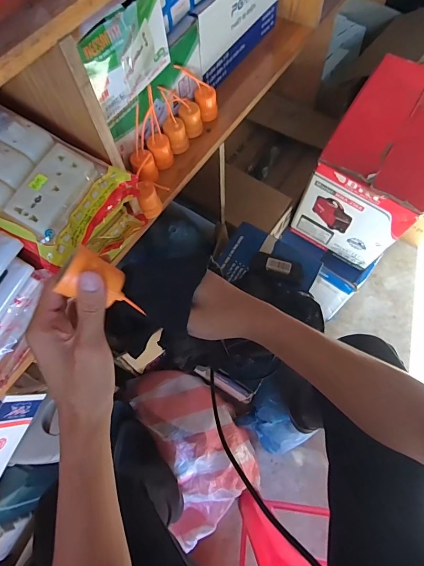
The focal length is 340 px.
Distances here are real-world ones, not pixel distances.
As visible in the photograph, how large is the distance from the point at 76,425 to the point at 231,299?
0.568ft

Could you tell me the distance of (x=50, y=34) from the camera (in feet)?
0.920

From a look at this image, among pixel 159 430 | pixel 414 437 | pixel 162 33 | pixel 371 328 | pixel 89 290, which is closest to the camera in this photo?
pixel 89 290

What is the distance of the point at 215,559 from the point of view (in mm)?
875

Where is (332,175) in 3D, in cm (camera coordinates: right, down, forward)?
(24.8, -22.1, 69.5)

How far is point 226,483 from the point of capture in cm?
79.2

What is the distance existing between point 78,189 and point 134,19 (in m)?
0.200

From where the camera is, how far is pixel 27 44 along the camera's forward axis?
269 millimetres

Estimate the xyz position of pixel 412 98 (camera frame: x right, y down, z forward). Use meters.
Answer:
(0.452, -0.414, 0.759)

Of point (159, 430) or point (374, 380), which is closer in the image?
point (374, 380)

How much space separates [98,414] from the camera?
285mm

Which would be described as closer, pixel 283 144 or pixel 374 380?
pixel 374 380

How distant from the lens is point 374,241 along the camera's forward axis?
78.1 cm

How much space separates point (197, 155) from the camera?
23.85 inches

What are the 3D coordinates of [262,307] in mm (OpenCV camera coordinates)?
(50, 25, 339)

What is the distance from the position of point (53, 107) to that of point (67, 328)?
0.870 ft

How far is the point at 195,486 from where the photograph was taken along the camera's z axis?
2.577 feet

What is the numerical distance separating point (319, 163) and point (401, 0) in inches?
40.36

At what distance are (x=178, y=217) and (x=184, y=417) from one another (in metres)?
0.480

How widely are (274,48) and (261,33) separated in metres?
0.040

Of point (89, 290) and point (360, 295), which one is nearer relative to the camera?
point (89, 290)

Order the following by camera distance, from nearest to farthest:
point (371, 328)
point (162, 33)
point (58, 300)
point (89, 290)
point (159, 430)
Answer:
point (89, 290) → point (58, 300) → point (162, 33) → point (159, 430) → point (371, 328)

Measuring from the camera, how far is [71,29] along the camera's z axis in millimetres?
293
